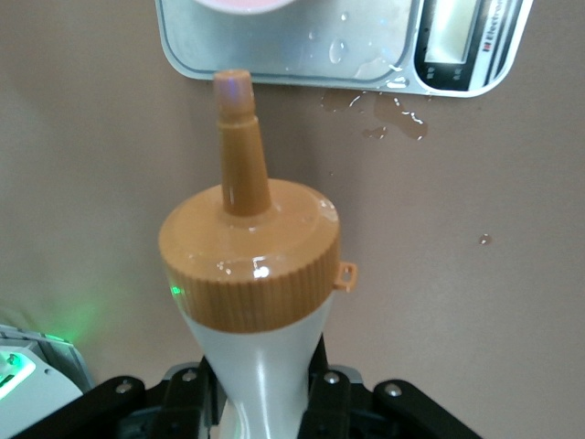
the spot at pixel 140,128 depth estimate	28.7 centimeters
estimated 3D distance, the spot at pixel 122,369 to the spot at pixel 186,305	46.8 centimeters
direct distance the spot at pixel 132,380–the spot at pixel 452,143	22.5 centimeters
